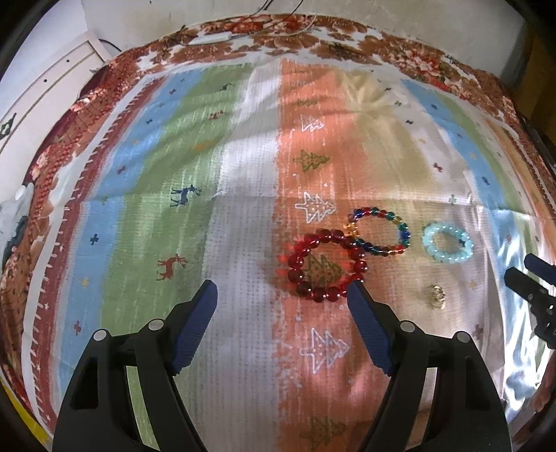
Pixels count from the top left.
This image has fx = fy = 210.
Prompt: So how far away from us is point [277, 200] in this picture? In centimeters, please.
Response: 21.8cm.

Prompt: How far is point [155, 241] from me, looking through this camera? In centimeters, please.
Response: 19.4cm.

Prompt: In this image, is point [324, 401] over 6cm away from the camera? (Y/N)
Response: Y.

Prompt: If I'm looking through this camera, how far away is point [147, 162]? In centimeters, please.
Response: 24.5cm.

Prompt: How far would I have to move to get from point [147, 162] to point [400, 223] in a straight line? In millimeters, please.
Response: 330mm.

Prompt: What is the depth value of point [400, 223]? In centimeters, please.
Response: 20.6cm.

